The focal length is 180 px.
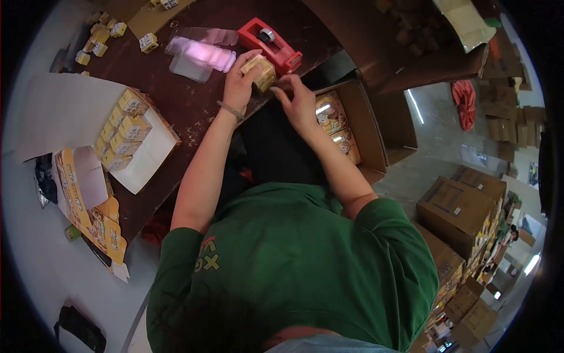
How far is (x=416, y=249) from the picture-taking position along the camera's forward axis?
170mm

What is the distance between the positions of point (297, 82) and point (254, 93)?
0.363ft

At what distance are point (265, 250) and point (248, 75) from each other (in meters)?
0.28

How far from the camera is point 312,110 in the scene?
14.06 inches

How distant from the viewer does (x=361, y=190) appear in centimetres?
38.3

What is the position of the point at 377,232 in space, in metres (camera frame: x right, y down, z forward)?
(0.149, 0.089, 0.230)

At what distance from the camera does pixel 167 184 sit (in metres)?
0.44

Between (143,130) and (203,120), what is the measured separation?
0.16m

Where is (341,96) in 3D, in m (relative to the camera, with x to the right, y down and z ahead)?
(0.298, -0.353, 0.756)

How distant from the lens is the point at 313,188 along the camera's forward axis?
44.3 centimetres

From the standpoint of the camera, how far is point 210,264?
198mm

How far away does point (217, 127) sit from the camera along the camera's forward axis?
302 millimetres

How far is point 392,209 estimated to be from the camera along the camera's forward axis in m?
0.28

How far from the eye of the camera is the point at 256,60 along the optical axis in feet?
0.97

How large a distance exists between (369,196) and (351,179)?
75 millimetres

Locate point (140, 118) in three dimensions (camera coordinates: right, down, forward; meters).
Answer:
(-0.345, -0.135, 0.344)
